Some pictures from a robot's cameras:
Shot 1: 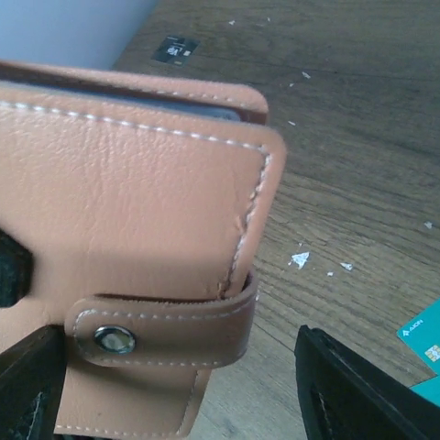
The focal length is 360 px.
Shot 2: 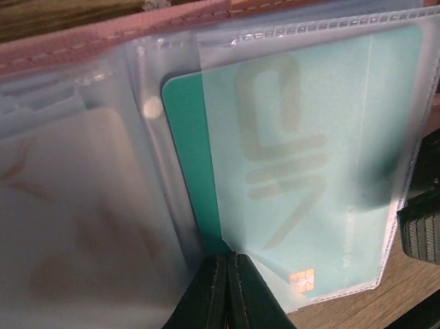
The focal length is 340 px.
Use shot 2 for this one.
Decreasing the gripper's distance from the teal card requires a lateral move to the right.
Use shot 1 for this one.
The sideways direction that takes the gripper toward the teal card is right.
